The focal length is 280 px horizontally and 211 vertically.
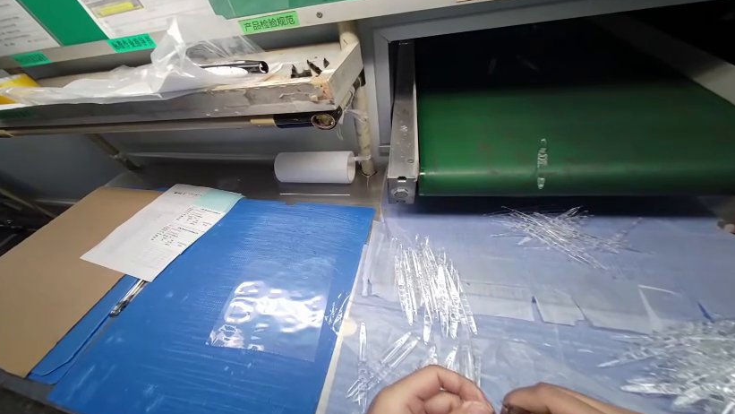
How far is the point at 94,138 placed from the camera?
2.266 feet

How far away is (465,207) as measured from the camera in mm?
536

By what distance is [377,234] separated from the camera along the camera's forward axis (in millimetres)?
497

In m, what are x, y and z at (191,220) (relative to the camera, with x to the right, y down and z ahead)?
(-0.386, 0.040, 0.576)

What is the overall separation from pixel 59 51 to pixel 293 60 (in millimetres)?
440

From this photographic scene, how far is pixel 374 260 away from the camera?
0.457m

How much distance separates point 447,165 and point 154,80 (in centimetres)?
39.5

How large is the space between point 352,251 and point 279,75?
38.1cm

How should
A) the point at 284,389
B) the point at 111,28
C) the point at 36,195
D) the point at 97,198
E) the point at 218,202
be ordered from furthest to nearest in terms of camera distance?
the point at 36,195 > the point at 97,198 > the point at 218,202 > the point at 111,28 > the point at 284,389

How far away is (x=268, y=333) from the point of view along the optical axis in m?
0.388

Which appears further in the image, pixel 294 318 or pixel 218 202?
pixel 218 202

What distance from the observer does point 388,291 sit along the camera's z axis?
16.58 inches

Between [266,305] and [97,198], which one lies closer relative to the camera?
[266,305]

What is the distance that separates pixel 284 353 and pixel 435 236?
0.323 metres

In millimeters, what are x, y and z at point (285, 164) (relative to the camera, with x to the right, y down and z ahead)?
(-177, -123, 592)

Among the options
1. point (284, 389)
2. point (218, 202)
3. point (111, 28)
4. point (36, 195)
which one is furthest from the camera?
point (36, 195)

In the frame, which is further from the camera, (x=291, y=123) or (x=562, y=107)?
(x=562, y=107)

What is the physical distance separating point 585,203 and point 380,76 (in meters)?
0.437

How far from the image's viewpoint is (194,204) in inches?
24.33

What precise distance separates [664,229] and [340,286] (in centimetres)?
50.2

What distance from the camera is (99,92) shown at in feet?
1.042

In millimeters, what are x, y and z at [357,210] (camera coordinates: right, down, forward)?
(-21, 10, 560)

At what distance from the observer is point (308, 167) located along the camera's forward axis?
588mm
